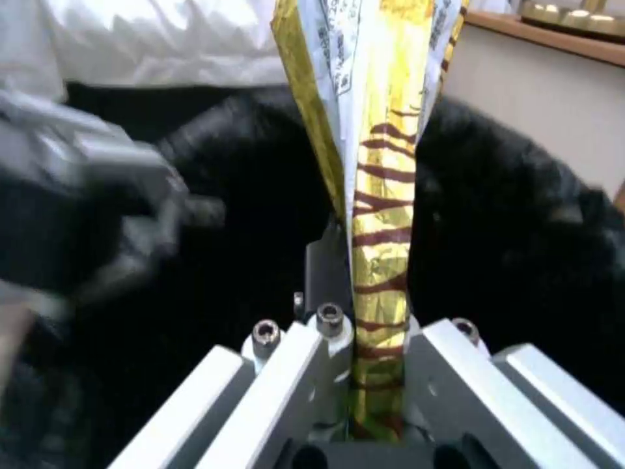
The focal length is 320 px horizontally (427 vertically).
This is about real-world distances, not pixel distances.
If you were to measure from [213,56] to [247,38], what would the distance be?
0.061 metres

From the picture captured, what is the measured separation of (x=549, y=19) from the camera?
0.560 metres

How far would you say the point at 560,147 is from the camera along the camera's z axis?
1.760 feet

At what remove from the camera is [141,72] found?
0.472m

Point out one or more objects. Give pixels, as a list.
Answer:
- snack wrapper (378, 215)

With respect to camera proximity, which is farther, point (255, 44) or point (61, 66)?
point (255, 44)

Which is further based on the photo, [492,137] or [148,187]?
[492,137]

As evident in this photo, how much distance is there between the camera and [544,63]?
1.777 feet

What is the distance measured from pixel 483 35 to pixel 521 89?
0.383 feet

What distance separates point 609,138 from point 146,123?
0.714 metres

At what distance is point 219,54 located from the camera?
529 millimetres

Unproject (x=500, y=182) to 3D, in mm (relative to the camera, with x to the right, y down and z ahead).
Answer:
(98, -21, 168)

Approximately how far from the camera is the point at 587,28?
1.724 feet

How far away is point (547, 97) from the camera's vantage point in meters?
0.544

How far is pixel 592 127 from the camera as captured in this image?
0.495m

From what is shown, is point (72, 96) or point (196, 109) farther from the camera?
point (196, 109)

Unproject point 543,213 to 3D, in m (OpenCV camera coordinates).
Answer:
(0.114, -0.008, 0.159)

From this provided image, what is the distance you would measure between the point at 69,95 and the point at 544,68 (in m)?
0.748
